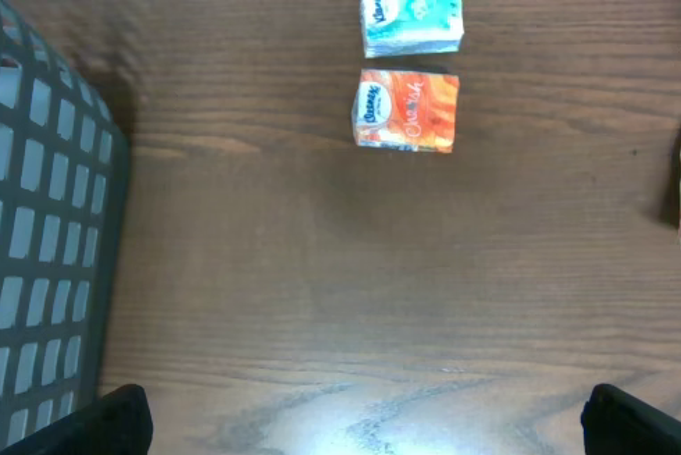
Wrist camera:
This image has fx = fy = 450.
### need width of the orange pack
Measure in cm.
~7.2 centimeters

### Could you estimate how far the orange pack is from the camera (cm)?
~32.8 centimeters

### Taking depth into account, what's the distance between the small teal-green packet seen at 409,27 and the orange pack seen at 406,99 (cm)?
~5.6 centimeters

